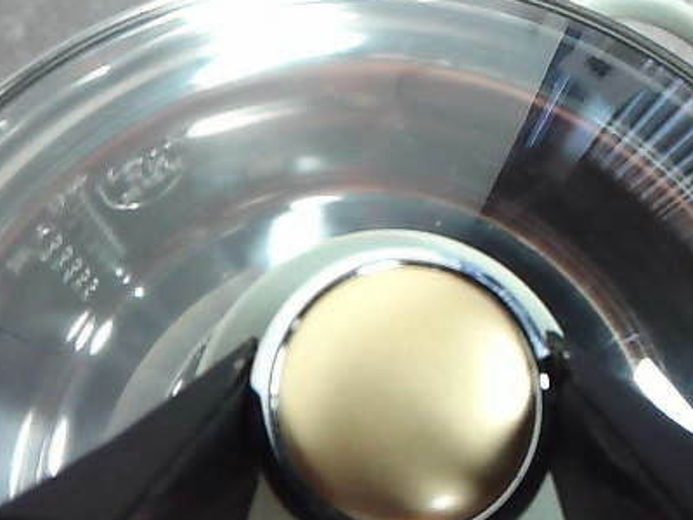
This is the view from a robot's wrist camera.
Is it the case that the lid at (269, 151) is closer to the camera than the knob at (406, 397)?
Answer: no
Which one is farther, camera-wise: point (132, 357) or point (605, 461)?
Answer: point (132, 357)
Tell me how far into the scene point (671, 467) sits, measured from the camera. In centimetres, please.
Answer: around 8.6 cm
Is point (56, 125) farther from the camera than point (312, 385)?
Answer: yes
Tell me how far into the scene point (177, 82) sits, measured from the camera. In centimetres, please.
Answer: around 20.7 cm
I want to know how far point (368, 82) is from the camera. In centimetres, please.
Answer: around 21.6 cm
